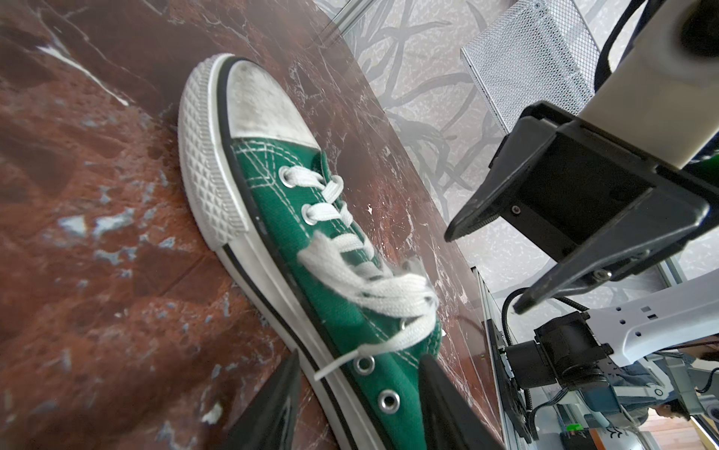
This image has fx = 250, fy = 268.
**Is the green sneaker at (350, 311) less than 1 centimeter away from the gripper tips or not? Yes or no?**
No.

